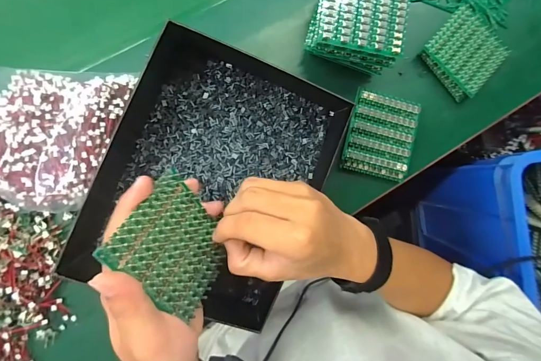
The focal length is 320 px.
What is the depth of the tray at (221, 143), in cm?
33.1
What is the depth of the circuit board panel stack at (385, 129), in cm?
38.8
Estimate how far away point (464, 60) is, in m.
0.394
